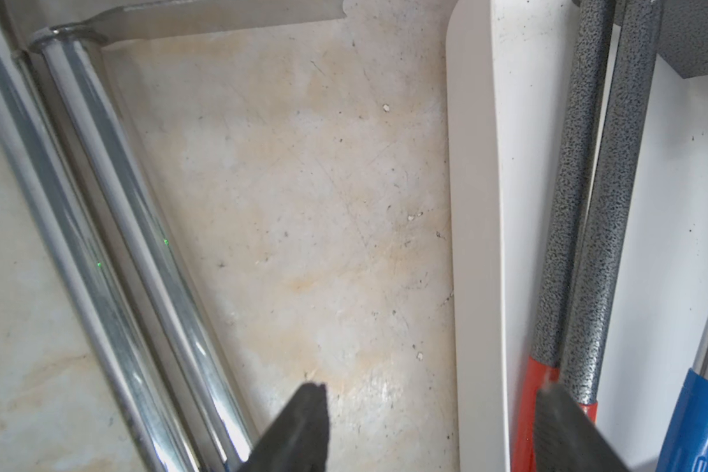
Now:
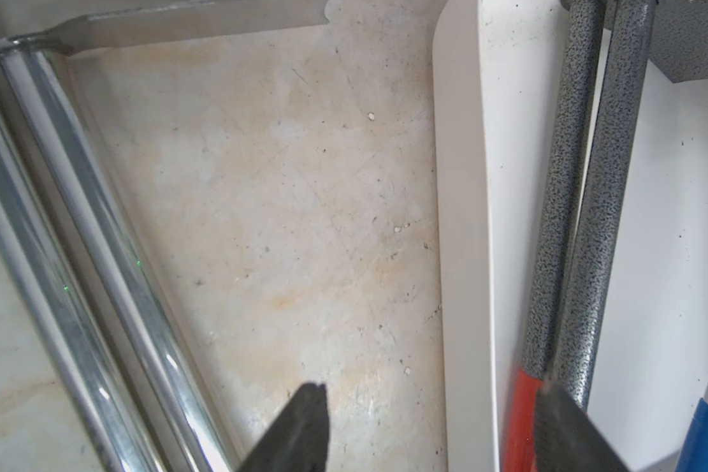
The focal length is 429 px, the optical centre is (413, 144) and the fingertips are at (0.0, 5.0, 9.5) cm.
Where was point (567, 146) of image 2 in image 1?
[578, 138]
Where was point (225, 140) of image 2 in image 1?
[247, 129]
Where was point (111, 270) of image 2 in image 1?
[141, 250]
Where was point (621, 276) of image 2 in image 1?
[630, 267]
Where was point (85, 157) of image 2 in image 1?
[118, 142]
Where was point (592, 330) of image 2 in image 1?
[602, 317]
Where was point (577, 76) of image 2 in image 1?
[587, 70]
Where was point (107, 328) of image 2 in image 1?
[136, 306]
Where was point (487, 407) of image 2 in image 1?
[497, 393]
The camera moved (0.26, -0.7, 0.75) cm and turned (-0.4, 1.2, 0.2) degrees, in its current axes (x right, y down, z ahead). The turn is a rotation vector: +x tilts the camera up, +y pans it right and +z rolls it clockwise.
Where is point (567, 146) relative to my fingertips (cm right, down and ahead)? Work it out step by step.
Same point in image 1: (578, 138)
Lens distortion: small
Corrected for the turn = (578, 138) rotated by (0.4, -1.2, -0.2) degrees = (568, 135)
Shift in y = 135 - 146 = -11 px
Pixels from centre = 135 - 144 = -9 px
Depth = (focal length × move down - pixels from centre × move ahead) / shift = (429 × (-0.7) - (-9) × 0.75) / (-11) = (-300.3 - (-6.75)) / (-11) = -293.55 / (-11) = 26.7 cm
Right of the camera = (x - centre x) × depth / focal length = (567 - 413) × 26.7 / 429 = 9.6 cm
Down from the camera = (y - centre y) × depth / focal length = (146 - 144) × 26.7 / 429 = 0.1 cm
Offset = (right, down, depth) - fingertips = (9.6, 0.1, 26.7) - (0.0, 5.0, 9.5) = (9.6, -4.9, 17.2) cm
Is that point where the fingertips would close? no
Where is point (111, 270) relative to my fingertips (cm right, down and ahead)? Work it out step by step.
Same point in image 1: (141, 250)
Lens distortion: small
Corrected for the turn = (141, 250) rotated by (0.4, -1.2, -0.2) degrees = (129, 249)
Shift in y = 249 - 270 = -21 px
Pixels from centre = 249 - 144 = 105 px
Depth = (focal length × move down - pixels from centre × move ahead) / shift = (429 × (-0.7) - 105 × 0.75) / (-21) = (-300.3 - 78.75) / (-21) = -379.05 / (-21) = 18.1 cm
Right of the camera ≈ -12.9 cm
Down from the camera ≈ 5.0 cm
Offset = (right, down, depth) - fingertips = (-12.9, 5.0, 18.1) - (0.0, 5.0, 9.5) = (-12.9, 0.0, 8.6) cm
Is that point where the fingertips would close? no
